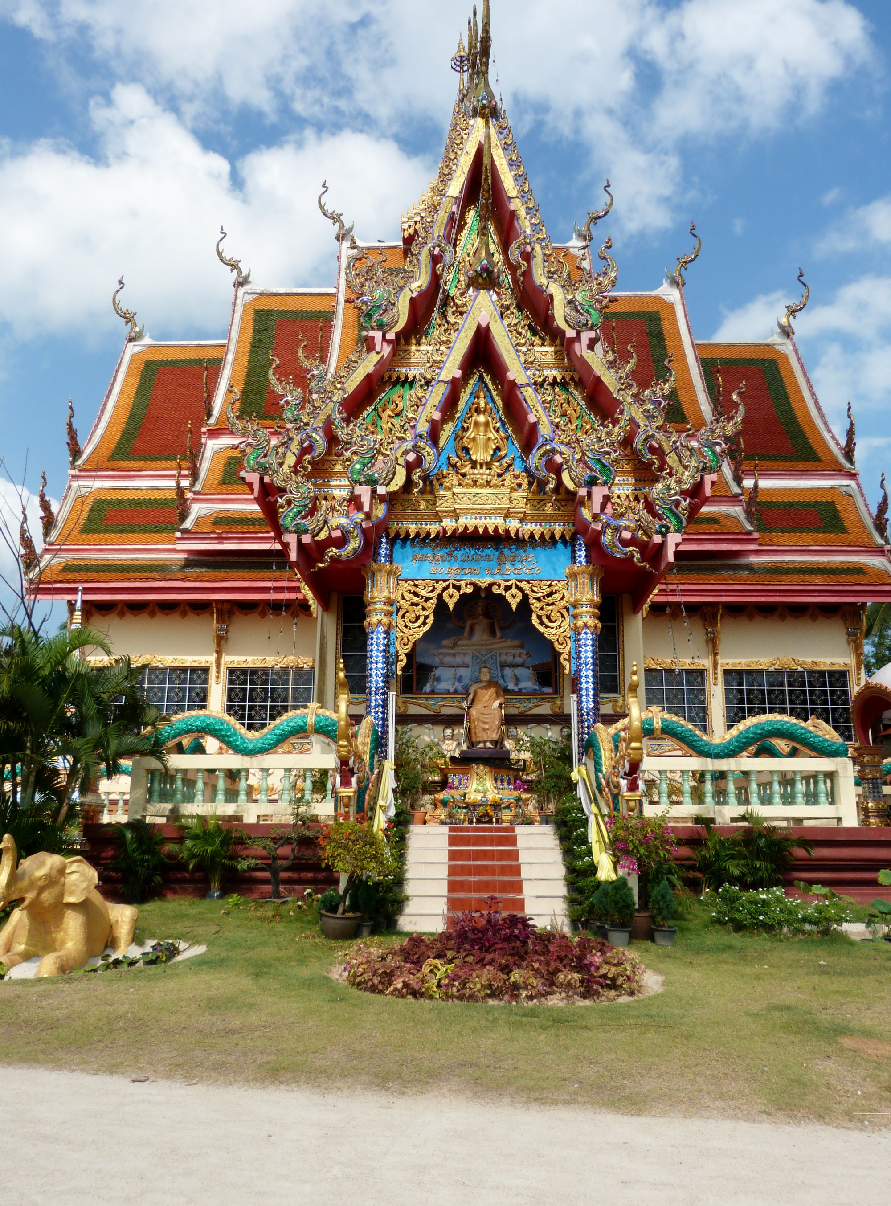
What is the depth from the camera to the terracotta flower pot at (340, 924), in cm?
778.9
